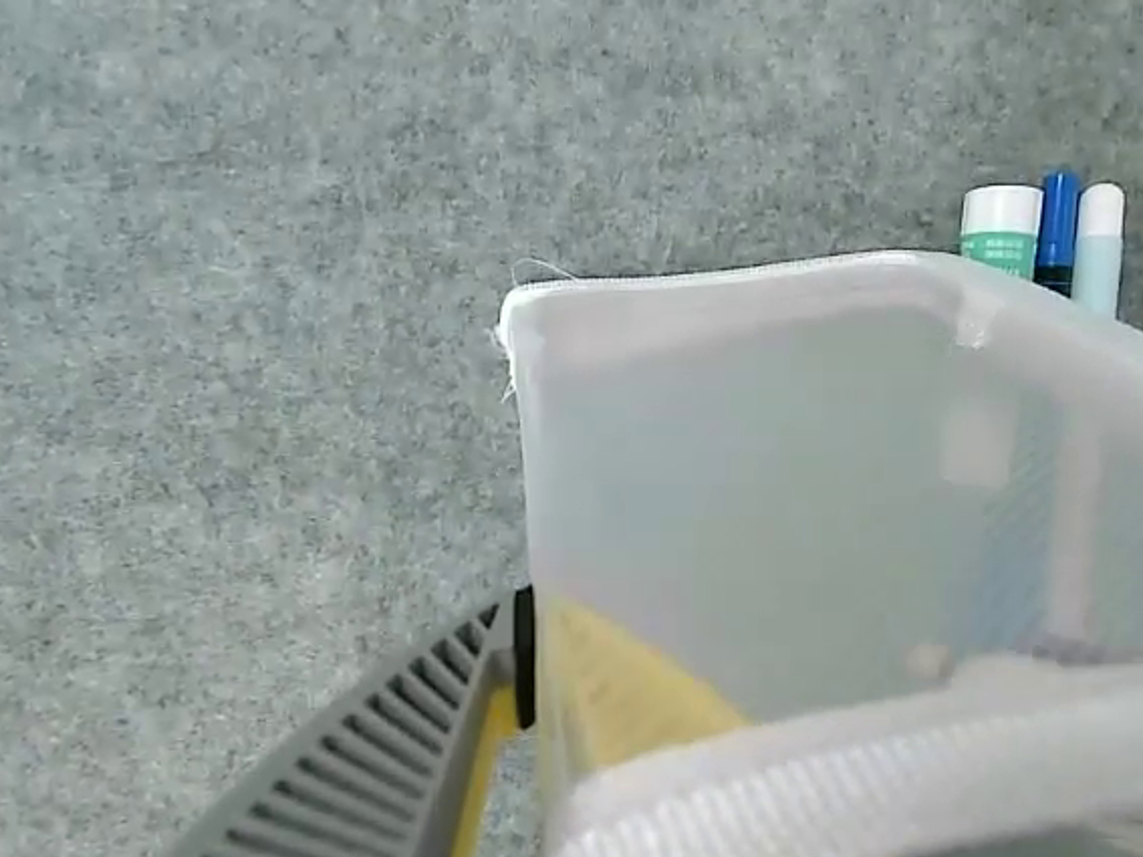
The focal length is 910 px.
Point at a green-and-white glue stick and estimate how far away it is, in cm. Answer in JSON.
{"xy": [1002, 212], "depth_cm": 23.7}
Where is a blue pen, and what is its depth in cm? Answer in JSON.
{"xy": [1055, 251], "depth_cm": 24.4}
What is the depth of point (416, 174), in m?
0.252
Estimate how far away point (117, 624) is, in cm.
26.8
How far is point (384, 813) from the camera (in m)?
0.076
